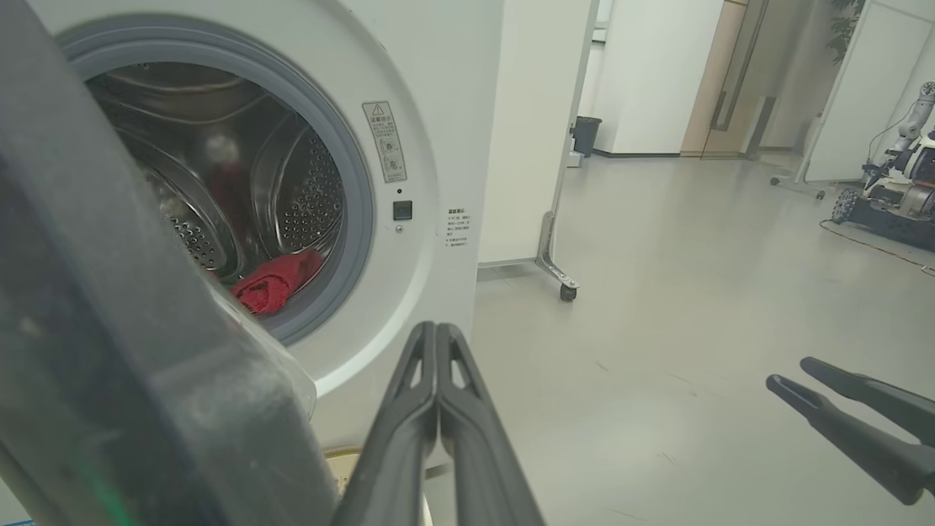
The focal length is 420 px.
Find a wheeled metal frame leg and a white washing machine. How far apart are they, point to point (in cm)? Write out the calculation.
Wheeled metal frame leg: pixel (550, 224), depth ≈ 123.5 cm
White washing machine: pixel (292, 82), depth ≈ 34.2 cm
Offset across the image ≈ 48.1 cm
Depth offset = 123.5 - 34.2 = 89.3 cm
Distance = √(offset across the image² + depth offset²) = √(48.1² + 89.3²) = 101.4 cm
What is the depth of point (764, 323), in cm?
111.7
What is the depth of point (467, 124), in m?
0.396
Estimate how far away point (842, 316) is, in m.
1.173
